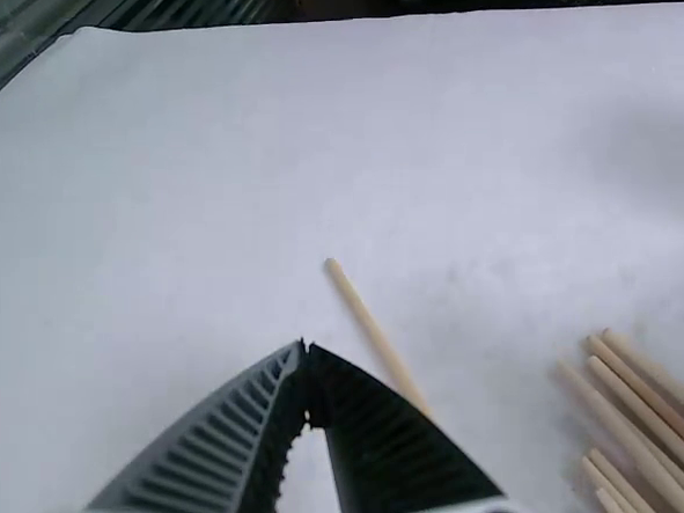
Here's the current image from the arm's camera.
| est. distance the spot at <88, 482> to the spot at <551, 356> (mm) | 184 |
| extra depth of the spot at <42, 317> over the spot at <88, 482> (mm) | 49 |
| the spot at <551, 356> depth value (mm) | 204 |
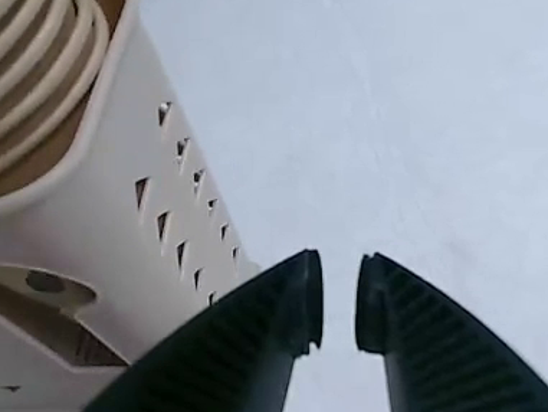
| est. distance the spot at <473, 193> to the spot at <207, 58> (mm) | 182 |
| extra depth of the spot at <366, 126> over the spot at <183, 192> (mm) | 134 |
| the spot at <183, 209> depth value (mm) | 198 |
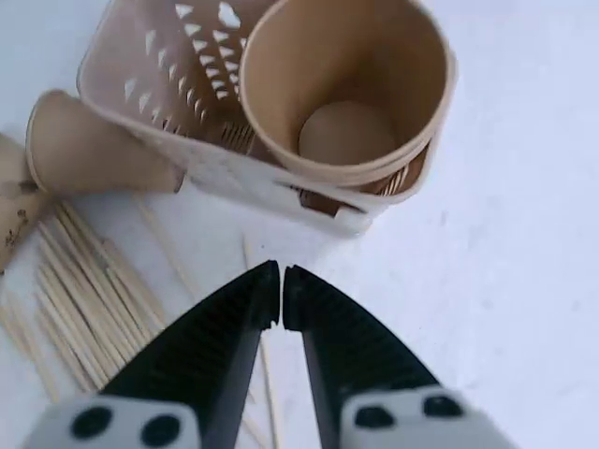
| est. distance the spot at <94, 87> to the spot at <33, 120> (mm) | 103 |
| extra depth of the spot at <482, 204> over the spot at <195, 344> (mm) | 220 |
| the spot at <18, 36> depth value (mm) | 371 |
